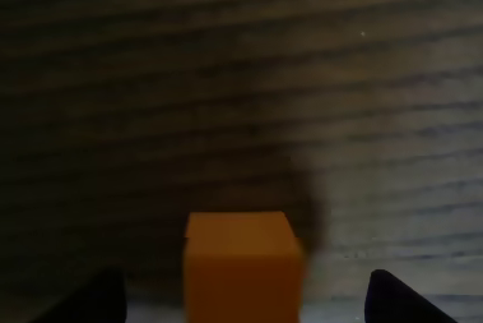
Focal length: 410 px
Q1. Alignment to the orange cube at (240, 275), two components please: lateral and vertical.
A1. left by 0.0 cm and up by 1.0 cm

